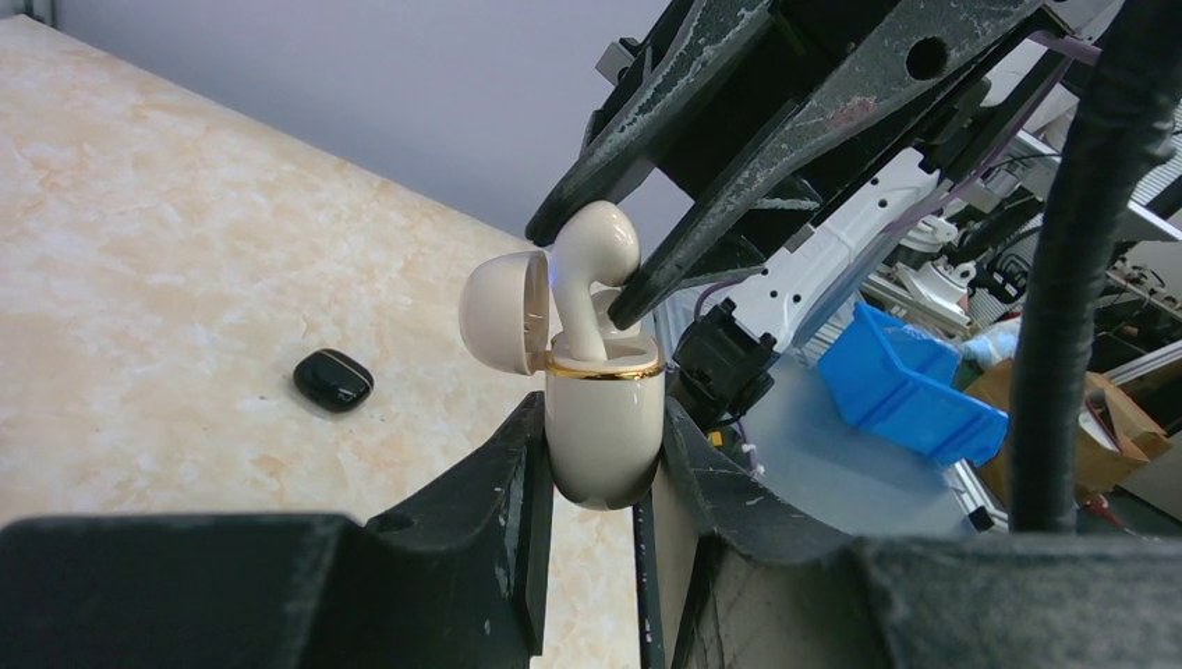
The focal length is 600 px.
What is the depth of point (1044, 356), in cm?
7.5
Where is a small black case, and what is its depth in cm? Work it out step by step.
Location: (333, 382)
Opposite edges: (304, 359), (362, 402)
Size in the image = sqrt((362 - 304)**2 + (402 - 359)**2) = 72 px
Real size ~ 5.3 cm
Distance = focal length * real size / size in the image = 600 * 5.3 / 72 = 44.2 cm
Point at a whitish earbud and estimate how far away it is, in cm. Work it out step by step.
Location: (597, 244)
Opposite edges: (567, 340), (613, 205)
Size in the image = sqrt((613 - 567)**2 + (340 - 205)**2) = 143 px
Real size ~ 2.4 cm
Distance = focal length * real size / size in the image = 600 * 2.4 / 143 = 10.1 cm
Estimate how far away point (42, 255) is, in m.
0.423
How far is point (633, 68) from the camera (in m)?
0.163
